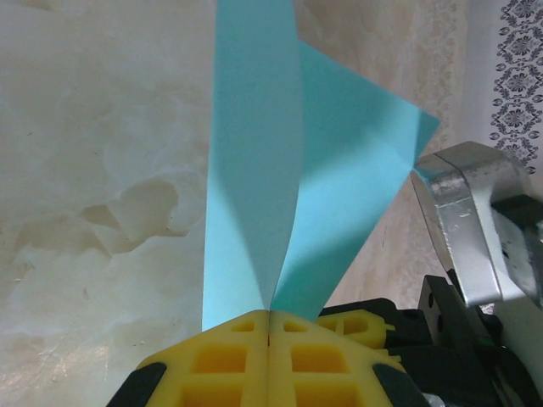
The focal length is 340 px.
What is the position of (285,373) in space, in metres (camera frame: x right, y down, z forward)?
(0.004, 0.031, 0.061)

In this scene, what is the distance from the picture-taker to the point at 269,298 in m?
0.10

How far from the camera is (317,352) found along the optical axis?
72 mm

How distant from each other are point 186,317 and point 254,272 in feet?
0.24

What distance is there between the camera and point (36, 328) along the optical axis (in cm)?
11.0

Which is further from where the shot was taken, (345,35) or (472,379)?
(345,35)

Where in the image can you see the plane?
(254, 170)

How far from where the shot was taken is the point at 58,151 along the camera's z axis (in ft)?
0.36

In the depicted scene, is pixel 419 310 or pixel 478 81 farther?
pixel 478 81

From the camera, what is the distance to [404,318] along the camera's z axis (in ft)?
0.44

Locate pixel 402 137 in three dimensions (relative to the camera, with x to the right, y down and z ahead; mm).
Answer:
(37, -19, 91)

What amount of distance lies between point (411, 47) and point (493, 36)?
0.36m

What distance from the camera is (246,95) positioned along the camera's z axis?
0.09 metres

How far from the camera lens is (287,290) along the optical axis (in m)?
0.10

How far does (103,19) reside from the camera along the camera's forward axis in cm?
11.7

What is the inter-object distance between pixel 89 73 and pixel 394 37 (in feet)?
0.98

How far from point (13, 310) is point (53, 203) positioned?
0.04 m

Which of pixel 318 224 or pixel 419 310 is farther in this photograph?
pixel 419 310
